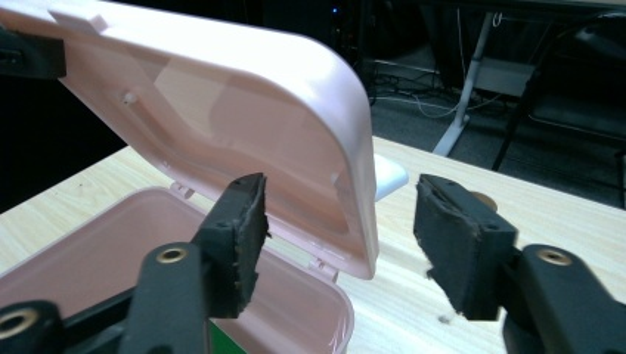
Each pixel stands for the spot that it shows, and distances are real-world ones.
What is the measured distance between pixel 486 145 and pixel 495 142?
0.198ft

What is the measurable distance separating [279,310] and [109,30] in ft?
0.743

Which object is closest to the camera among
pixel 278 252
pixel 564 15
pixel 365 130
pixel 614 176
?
pixel 365 130

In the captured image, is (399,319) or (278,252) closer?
(278,252)

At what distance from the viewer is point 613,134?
37.18 inches

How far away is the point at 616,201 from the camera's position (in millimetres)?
1268

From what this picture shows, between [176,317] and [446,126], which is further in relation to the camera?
[446,126]

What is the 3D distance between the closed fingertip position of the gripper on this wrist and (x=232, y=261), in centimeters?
5.2

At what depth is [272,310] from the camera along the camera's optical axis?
0.274 meters

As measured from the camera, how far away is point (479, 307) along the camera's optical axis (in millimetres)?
74

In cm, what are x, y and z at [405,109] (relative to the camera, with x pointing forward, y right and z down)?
(186.8, 54.1, -38.9)

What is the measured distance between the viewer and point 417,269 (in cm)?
35.7

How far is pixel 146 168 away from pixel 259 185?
483mm

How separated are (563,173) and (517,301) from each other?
1.705m

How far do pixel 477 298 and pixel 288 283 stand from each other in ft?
0.573

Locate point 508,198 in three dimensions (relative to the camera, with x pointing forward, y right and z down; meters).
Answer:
(0.438, 0.269, 0.030)

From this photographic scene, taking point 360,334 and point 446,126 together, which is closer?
point 360,334

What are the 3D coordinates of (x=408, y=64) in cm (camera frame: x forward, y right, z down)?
(211.2, 63.2, -74.3)

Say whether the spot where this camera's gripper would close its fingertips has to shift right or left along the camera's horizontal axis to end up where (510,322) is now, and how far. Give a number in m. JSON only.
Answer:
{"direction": "right", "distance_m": 0.034}

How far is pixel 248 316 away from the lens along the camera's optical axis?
1.026 ft

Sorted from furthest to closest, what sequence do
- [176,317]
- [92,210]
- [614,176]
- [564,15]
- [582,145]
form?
[582,145] > [614,176] > [564,15] > [92,210] > [176,317]

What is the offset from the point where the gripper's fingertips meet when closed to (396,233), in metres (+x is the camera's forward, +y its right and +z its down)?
(0.283, 0.095, 0.064)

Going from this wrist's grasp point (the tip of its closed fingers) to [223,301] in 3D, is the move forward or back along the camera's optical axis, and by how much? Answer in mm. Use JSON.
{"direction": "back", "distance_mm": 41}

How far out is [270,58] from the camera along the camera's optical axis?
3.56 inches

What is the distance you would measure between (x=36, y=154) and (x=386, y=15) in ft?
6.126

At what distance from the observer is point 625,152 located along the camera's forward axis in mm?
1424

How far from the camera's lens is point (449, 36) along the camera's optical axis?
1.771 meters
